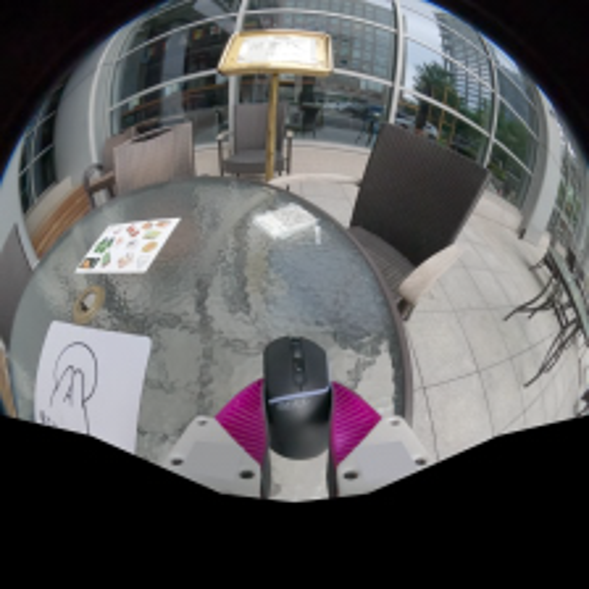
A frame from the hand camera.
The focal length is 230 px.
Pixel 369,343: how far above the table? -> Approximately 0 millimeters
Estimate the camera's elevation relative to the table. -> Approximately 217 millimeters
